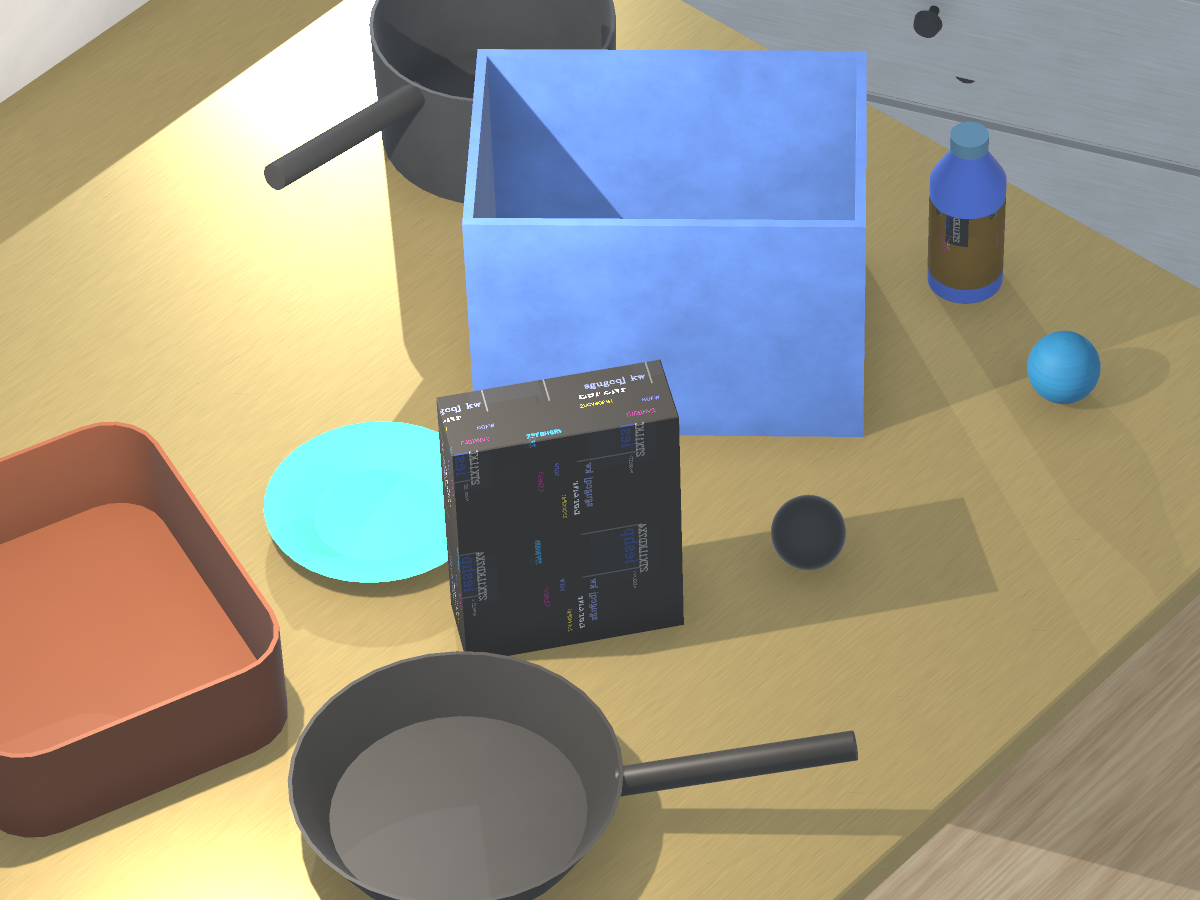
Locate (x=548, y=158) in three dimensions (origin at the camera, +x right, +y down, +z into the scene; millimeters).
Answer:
(-40, -229, 3897)

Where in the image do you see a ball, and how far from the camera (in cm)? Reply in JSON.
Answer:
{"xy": [808, 532], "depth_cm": 369.2}

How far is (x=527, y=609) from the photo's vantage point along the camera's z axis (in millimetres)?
3648

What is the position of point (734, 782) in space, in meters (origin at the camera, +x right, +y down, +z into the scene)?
(0.097, 0.240, 3.586)

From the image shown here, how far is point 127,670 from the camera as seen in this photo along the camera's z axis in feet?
12.060

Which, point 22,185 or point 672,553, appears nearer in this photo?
point 672,553

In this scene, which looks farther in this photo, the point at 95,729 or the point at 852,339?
the point at 852,339

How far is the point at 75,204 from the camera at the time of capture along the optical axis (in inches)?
159.23

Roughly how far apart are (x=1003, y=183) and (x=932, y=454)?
8.90 inches

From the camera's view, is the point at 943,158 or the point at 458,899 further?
the point at 943,158

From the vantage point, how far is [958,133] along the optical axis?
12.620 ft

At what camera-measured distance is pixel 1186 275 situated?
498.6 cm

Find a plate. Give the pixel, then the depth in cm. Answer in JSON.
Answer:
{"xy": [361, 503], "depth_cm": 379.0}

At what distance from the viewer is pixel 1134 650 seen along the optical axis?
12.137 ft

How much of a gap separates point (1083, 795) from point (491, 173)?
1.173 meters

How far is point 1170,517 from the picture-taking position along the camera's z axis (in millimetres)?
3761

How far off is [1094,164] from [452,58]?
990 millimetres

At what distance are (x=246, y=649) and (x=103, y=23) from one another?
0.733m

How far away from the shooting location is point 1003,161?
4971 millimetres
